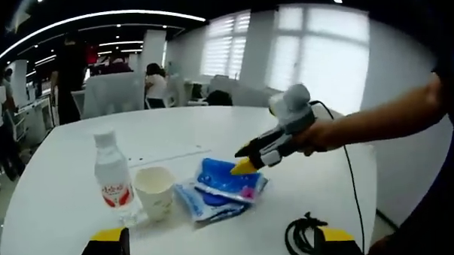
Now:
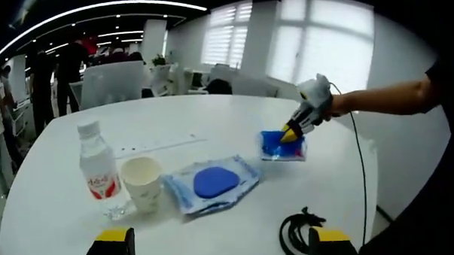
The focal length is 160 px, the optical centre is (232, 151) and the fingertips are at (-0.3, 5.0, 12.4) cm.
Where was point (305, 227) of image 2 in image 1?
[309, 231]
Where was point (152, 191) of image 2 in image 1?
[165, 199]
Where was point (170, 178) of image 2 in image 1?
[180, 187]
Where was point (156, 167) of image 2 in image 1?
[169, 176]
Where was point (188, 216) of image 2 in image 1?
[199, 223]
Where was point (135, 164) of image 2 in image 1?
[148, 173]
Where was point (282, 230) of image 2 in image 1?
[288, 234]
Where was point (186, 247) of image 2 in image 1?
[198, 253]
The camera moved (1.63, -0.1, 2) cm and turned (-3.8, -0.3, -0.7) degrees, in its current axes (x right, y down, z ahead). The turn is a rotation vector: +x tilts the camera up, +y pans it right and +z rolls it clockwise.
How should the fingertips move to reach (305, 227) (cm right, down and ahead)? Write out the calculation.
Same point in image 1: (309, 231)
Lens distortion: too large to triangulate
Depth by eye ~ 25.8 cm
Right of the camera ~ 14.0 cm
Down from the camera ~ 14.7 cm
Offset = (right, down, depth) - fingertips = (14.0, 14.7, 25.8) - (-0.3, 5.0, 12.4) = (14.3, 9.7, 13.4) cm
Between the fingers? no
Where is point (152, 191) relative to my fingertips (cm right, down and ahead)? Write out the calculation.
Same point in image 1: (165, 199)
Lens distortion: too large to triangulate
Depth by eye ~ 23.0 cm
Right of the camera ~ -12.9 cm
Down from the camera ~ 6.5 cm
Offset = (right, down, depth) - fingertips = (-12.9, 6.5, 23.0) - (-0.3, 5.0, 12.4) = (-12.6, 1.5, 10.6) cm
Between the fingers? no
